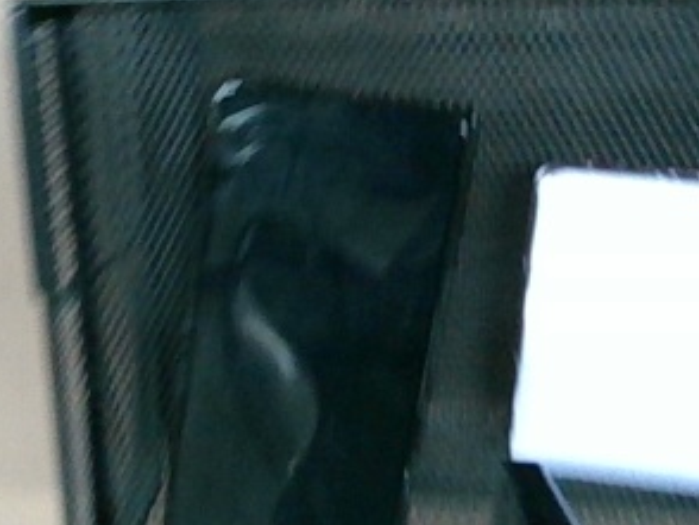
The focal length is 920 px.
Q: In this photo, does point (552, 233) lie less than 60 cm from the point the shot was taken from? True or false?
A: True.
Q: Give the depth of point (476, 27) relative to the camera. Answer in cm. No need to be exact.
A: The camera is 36 cm from point (476, 27).
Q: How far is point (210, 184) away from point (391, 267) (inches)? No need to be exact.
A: The distance is about 2 in.
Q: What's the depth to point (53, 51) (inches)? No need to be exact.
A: Point (53, 51) sits about 9 in away.
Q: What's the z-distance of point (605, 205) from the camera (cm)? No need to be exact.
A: Maybe 24 cm.
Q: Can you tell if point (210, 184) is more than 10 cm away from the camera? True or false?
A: True.
